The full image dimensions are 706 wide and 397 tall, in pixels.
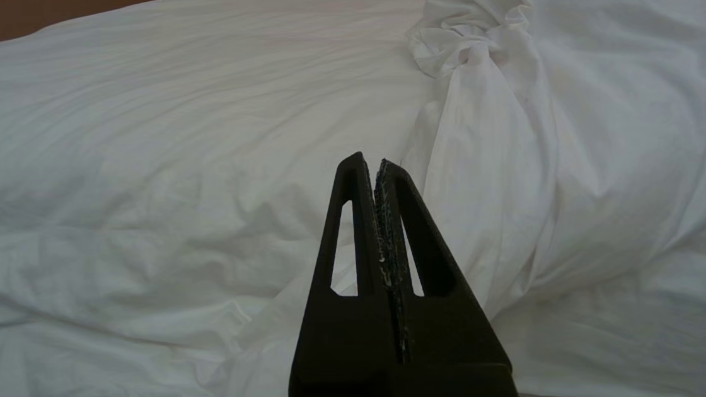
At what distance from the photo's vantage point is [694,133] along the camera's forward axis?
34.6 centimetres

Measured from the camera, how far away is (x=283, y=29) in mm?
847

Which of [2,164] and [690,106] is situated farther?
[2,164]

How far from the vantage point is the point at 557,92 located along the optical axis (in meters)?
0.359

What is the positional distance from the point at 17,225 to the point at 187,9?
0.801 metres

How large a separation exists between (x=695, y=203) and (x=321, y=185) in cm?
32.3

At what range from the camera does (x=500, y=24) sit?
50.0cm

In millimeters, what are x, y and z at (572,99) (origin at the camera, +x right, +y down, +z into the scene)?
(191, -86, 356)

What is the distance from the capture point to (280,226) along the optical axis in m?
0.396

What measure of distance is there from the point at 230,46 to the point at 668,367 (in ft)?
2.535

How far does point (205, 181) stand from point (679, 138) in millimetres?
431

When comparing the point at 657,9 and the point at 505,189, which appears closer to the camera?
the point at 505,189

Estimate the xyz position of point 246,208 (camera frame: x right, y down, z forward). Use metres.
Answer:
(-0.105, 0.010, 0.398)

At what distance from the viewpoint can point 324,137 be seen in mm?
430

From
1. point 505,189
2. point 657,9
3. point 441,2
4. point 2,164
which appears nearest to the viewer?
point 505,189

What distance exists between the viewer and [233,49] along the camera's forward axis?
27.95 inches

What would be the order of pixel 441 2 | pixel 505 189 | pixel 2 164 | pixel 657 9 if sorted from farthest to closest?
pixel 441 2, pixel 2 164, pixel 657 9, pixel 505 189

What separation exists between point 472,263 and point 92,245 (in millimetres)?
376

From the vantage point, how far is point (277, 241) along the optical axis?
0.398 m

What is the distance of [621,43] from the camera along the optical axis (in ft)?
1.298

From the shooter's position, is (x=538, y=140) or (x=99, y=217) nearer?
(x=538, y=140)

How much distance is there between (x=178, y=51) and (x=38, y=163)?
1.115 feet

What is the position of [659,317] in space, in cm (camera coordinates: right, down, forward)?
(30.0, 11.6, 40.5)
